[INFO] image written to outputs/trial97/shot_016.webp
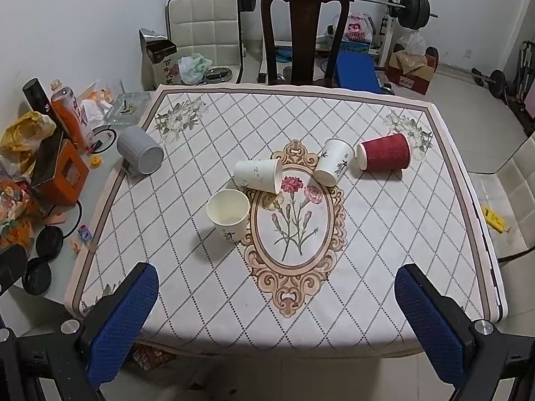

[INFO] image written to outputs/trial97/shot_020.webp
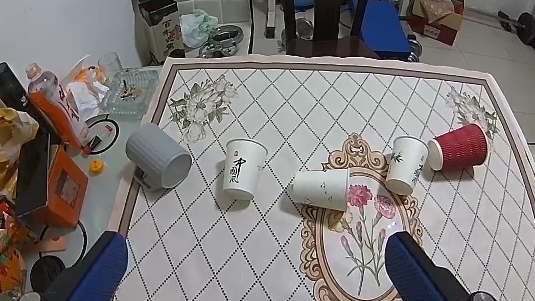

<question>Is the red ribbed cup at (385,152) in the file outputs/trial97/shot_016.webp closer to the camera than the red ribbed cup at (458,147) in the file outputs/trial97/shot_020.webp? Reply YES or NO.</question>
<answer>NO.</answer>
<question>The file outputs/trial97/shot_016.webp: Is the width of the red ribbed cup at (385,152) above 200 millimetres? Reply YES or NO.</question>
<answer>NO.</answer>
